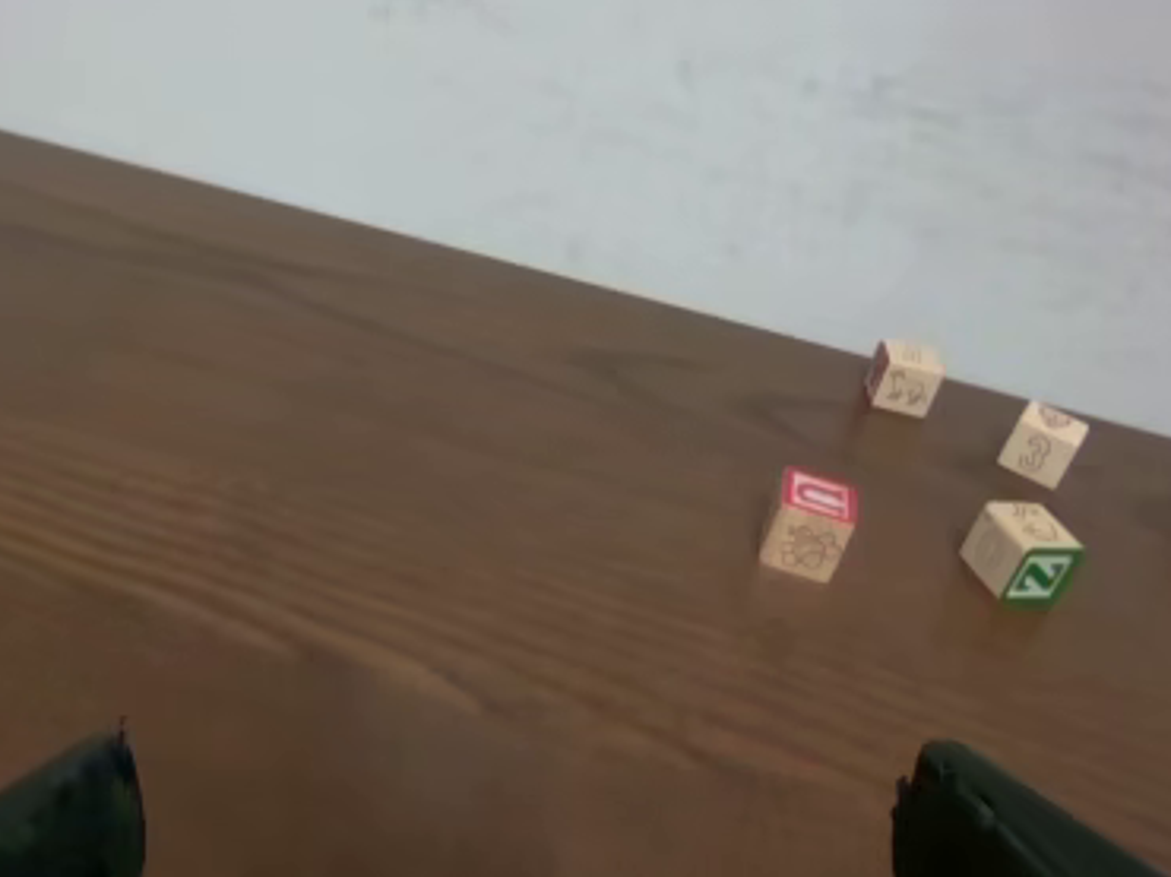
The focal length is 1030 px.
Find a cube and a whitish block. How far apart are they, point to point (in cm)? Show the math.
Cube: at (1026, 555), depth ≈ 41.5 cm
Whitish block: at (1045, 438), depth ≈ 51.5 cm
Difference in the image plane ≈ 7.5 cm
Depth difference = 51.5 − 41.5 = 10.0 cm
Total distance = √(difference in the image plane² + depth difference²) = √(7.5² + 10.0²) = 12.5 cm
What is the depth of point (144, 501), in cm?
37.3
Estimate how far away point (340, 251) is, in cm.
59.0
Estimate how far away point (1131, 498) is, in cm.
53.0
